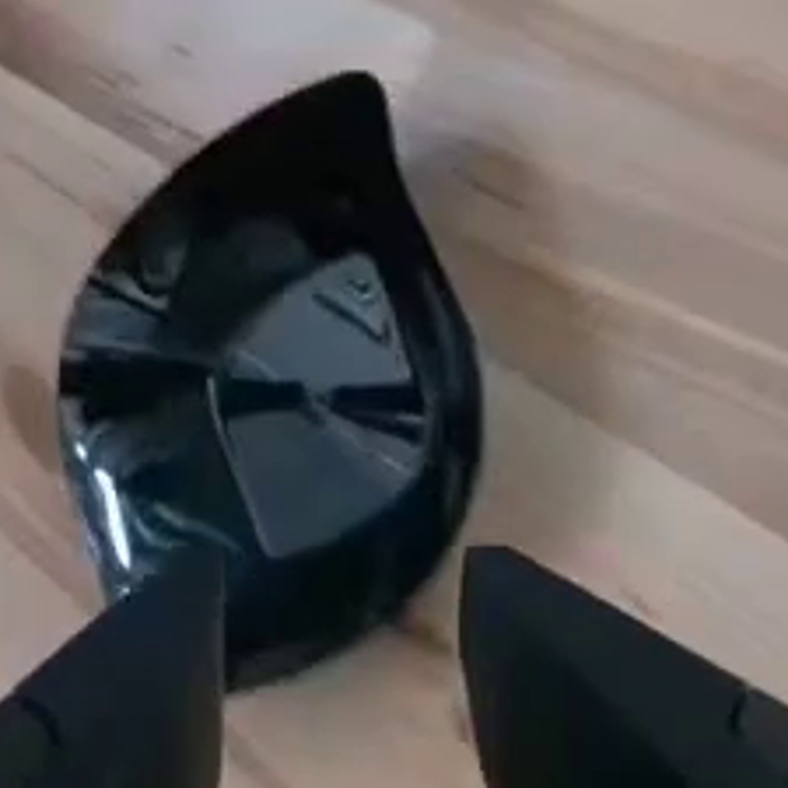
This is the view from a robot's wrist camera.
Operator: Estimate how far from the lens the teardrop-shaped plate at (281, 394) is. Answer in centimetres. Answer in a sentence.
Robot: From the viewpoint of this photo, the teardrop-shaped plate at (281, 394) is 17.7 centimetres away.
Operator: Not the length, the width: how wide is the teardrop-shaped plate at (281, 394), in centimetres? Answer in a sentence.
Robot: The span of the teardrop-shaped plate at (281, 394) from edge to edge is 7.0 centimetres.
